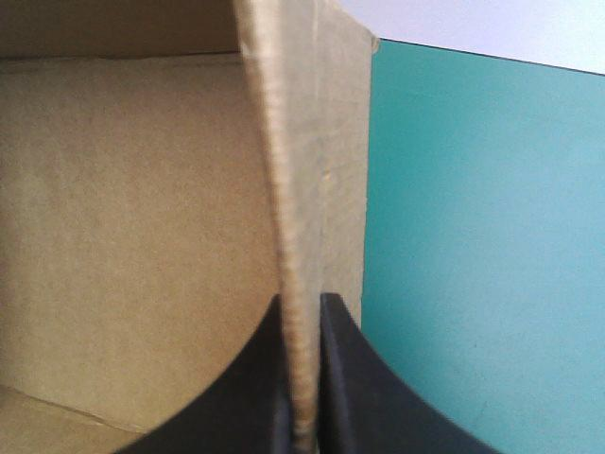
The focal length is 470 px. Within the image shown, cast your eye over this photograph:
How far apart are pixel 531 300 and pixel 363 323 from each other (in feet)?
0.405

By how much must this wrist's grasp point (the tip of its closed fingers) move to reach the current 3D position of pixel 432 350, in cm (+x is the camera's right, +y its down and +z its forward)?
(9.5, 7.5, 22.4)

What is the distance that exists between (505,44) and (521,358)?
11.23 inches

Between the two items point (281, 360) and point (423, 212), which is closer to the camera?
point (281, 360)

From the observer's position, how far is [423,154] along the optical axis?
0.418 m

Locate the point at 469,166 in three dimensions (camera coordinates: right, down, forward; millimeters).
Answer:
(143, -33, 400)

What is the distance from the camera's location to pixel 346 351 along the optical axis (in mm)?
89

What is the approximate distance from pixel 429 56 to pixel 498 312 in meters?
0.257

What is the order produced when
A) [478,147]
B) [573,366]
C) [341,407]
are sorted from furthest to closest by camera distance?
[478,147] > [573,366] > [341,407]

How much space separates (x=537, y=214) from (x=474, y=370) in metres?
0.130

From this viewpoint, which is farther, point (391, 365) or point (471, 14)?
point (471, 14)

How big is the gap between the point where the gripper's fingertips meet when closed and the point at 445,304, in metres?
0.262

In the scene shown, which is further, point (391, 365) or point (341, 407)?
point (391, 365)

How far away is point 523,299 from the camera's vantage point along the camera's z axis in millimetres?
343

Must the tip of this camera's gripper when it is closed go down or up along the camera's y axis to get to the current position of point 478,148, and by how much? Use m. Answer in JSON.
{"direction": "up", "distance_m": 0.081}

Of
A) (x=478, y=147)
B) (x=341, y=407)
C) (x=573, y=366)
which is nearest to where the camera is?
(x=341, y=407)

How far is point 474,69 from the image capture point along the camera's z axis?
1.451 feet

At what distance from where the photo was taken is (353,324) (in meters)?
0.101

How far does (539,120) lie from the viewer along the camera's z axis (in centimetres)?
40.1

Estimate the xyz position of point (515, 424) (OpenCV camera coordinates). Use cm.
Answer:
(14.2, 14.5, 31.3)

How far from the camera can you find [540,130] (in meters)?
0.396

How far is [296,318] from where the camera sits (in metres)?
0.091

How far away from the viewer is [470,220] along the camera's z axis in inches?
14.95

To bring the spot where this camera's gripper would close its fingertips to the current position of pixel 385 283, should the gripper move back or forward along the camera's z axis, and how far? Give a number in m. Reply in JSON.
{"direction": "forward", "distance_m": 0.254}

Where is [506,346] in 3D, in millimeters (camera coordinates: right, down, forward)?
(145, 100, 333)

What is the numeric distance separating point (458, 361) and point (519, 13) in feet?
1.089

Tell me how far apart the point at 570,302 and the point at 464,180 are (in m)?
0.121
